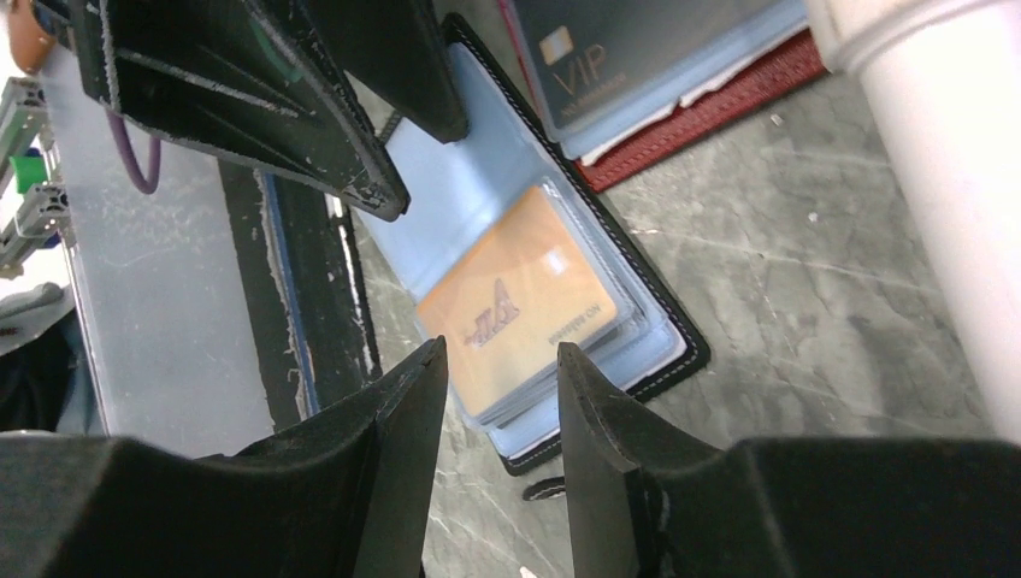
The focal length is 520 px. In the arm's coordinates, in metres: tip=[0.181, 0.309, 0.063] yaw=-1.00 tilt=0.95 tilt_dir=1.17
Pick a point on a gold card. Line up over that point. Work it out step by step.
Gold card: at (519, 300)
Going straight down, the gripper lands at: (572, 329)
Gap right in the image: about -0.023 m
Gap up in the image: about 0.009 m
Image right, in the arm's axes = (cos(yaw), sin(yaw)) = (cos(-1.00), sin(-1.00)) = (0.540, -0.841)
Image up, in the arm's axes = (-sin(yaw), cos(yaw)) = (0.841, 0.540)
Move = gap right * image right + gap up * image up = -0.023 * (0.540, -0.841) + 0.009 * (0.841, 0.540) = (-0.005, 0.024) m
Target = tip + move = (0.181, 0.309) + (-0.005, 0.024) = (0.176, 0.333) m
Length of the move = sqrt((-0.005)^2 + 0.024^2) = 0.025 m
Lined up before moving (within 0.02 m)? 0.025 >= 0.02, so no
